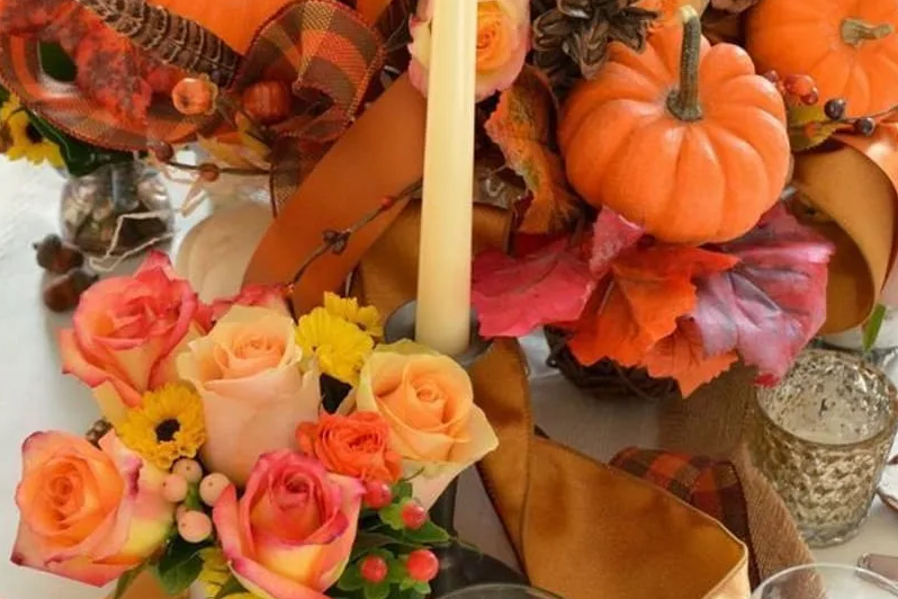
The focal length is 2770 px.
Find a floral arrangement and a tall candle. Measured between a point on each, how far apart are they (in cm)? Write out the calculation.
Floral arrangement: pixel (252, 458), depth ~ 96.6 cm
Tall candle: pixel (451, 94), depth ~ 96.7 cm
Gap in the image plane ~ 14.5 cm
Depth gap = 96.7 - 96.6 = 0.1 cm
Distance = sqrt(gap in the image plane**2 + depth gap**2) = sqrt(14.5**2 + 0.1**2) = 14.5 cm
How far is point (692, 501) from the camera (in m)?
1.096
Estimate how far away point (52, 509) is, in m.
0.941
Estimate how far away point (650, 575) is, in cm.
107.8
